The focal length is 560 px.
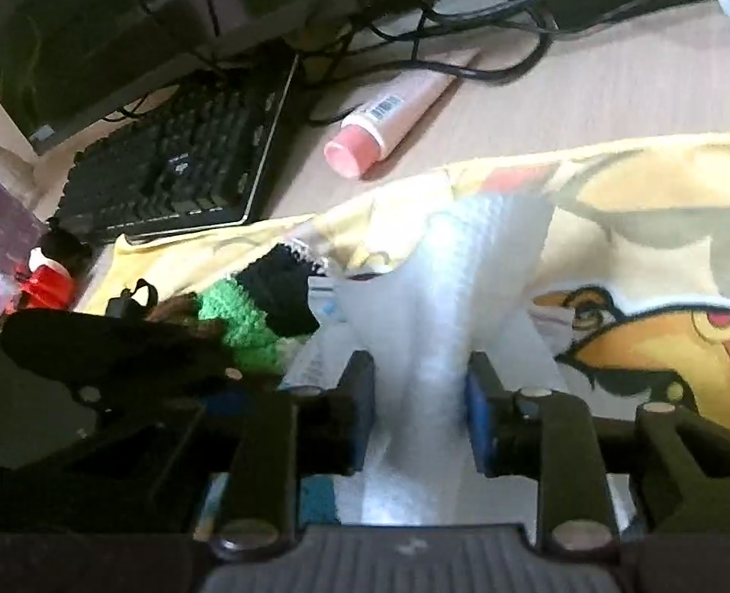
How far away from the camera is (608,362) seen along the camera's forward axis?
0.177 meters

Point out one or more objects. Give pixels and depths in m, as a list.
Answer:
- keyboard (178, 164): 0.442 m
- white cloth (475, 241): 0.142 m
- pink tube (390, 111): 0.317 m

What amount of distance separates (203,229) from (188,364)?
224 millimetres

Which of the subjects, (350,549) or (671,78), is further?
(671,78)

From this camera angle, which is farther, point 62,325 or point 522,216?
point 62,325

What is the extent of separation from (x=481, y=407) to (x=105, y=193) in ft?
1.717

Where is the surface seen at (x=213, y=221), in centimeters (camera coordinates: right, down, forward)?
(-10.8, -5.1, 39.1)

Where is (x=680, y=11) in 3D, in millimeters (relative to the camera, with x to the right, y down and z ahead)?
(177, -158, 255)

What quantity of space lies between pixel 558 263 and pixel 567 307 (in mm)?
21

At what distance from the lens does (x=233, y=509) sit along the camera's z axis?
0.207ft

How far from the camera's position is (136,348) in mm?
195

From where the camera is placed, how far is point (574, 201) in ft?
0.730

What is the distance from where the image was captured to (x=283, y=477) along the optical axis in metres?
0.071

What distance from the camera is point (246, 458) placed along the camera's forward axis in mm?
76

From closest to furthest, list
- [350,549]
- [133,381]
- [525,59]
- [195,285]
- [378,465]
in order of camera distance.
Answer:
[350,549] → [378,465] → [133,381] → [525,59] → [195,285]

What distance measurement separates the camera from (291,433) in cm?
8.3

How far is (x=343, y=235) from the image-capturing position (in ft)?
0.988

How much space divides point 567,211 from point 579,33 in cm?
15.1
